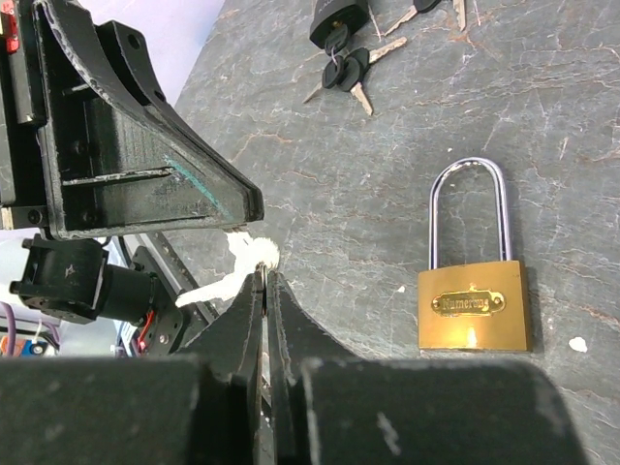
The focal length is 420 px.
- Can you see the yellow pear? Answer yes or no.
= No
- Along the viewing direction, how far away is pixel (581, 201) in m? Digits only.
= 0.222
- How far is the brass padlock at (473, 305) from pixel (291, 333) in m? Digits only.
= 0.163
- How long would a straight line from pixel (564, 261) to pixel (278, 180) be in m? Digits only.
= 0.251
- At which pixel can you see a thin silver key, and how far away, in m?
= (263, 282), 0.130 m
